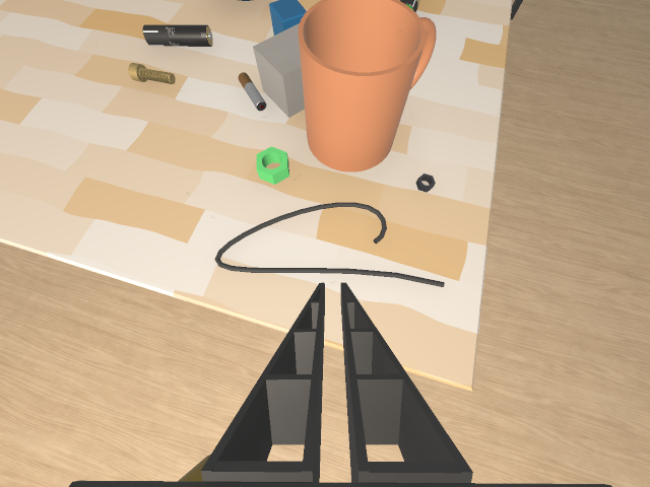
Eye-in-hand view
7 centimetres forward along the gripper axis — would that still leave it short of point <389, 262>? Yes
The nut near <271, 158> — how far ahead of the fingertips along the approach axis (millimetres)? 135 millimetres.
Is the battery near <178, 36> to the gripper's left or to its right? I'm going with left.
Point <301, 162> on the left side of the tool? Yes
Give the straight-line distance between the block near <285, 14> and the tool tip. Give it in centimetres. That's about 28.1 centimetres.
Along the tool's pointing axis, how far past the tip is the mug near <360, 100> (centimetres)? 7.6 centimetres or so.
